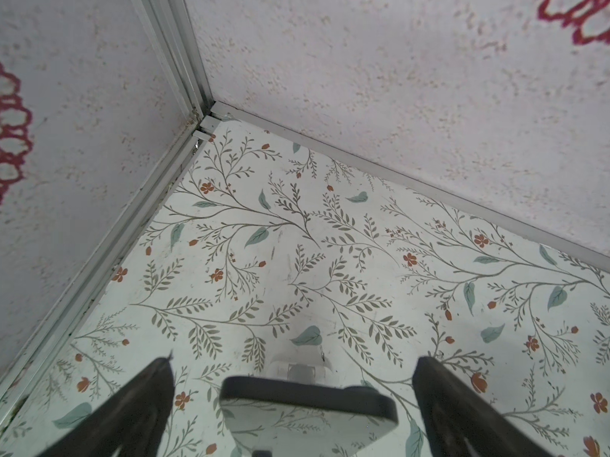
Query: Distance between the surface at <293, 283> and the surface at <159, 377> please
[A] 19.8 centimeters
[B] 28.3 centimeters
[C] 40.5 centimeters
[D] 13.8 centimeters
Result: A
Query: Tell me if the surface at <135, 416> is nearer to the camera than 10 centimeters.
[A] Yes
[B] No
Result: A
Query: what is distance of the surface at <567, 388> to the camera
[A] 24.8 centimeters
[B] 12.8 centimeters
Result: A
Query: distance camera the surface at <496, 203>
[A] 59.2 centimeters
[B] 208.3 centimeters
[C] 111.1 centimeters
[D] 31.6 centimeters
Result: D
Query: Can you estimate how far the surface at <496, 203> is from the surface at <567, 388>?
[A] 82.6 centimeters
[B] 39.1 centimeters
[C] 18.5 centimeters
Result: C
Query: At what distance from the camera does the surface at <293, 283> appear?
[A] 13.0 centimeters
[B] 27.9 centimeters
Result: B
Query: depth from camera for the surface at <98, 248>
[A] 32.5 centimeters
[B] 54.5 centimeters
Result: A
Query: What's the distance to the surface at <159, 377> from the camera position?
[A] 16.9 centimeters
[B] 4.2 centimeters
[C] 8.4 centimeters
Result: C
